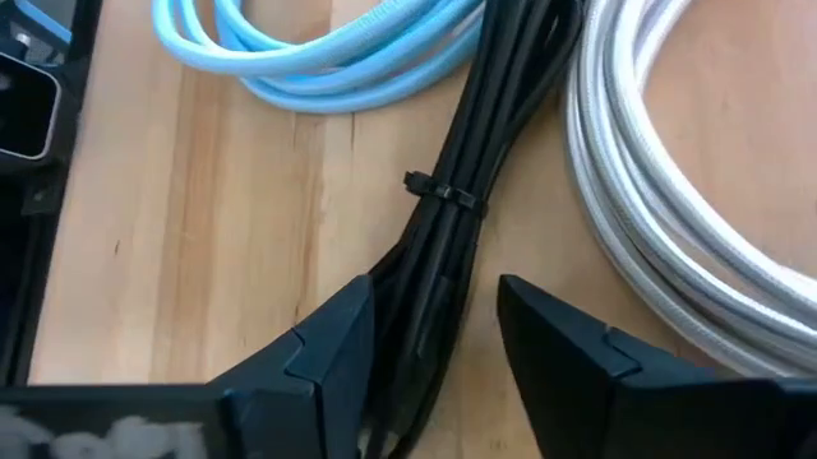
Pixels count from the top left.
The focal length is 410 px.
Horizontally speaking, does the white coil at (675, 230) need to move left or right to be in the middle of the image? Left.
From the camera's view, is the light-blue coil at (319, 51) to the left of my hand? Yes.
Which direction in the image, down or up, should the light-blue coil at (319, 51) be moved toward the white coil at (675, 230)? Down.
